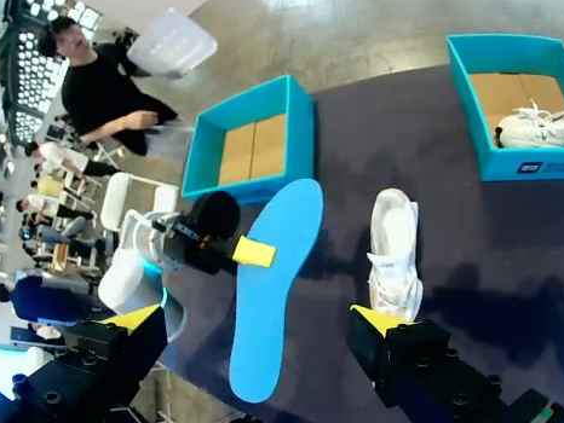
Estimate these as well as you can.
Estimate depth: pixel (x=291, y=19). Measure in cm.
~214 centimetres

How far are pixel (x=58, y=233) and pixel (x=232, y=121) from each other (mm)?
~3140 millimetres

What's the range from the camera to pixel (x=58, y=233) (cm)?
~234 centimetres

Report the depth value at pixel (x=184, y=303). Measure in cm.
~82 centimetres

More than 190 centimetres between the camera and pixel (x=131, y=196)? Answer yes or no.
Yes

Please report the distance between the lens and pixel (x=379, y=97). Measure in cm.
~60 centimetres

